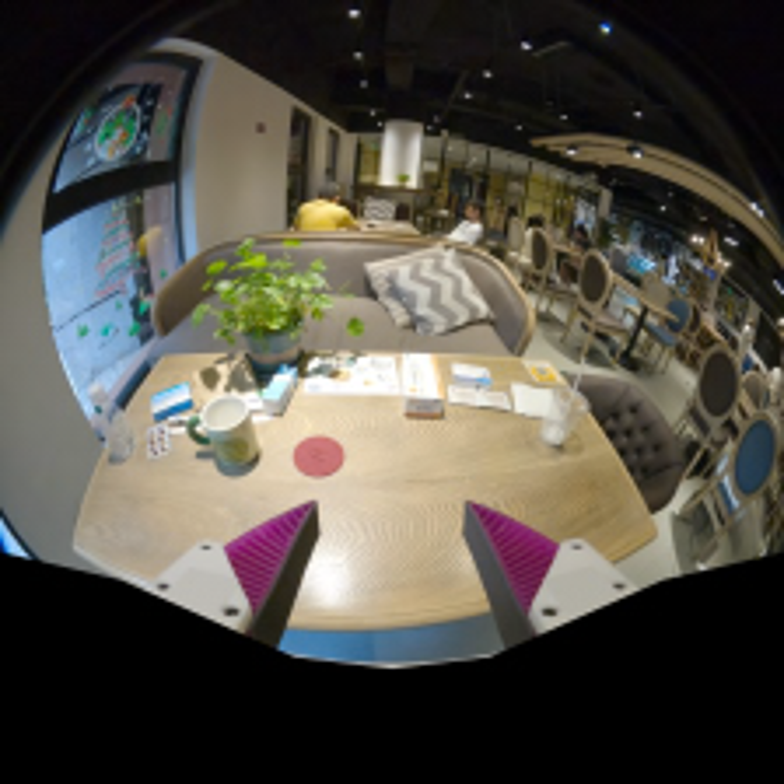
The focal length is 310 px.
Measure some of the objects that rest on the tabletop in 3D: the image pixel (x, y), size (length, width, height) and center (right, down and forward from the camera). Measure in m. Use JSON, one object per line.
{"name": "white mug", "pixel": [229, 432], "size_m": [0.112, 0.091, 0.096], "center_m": [-0.282, 0.074, 0.458]}

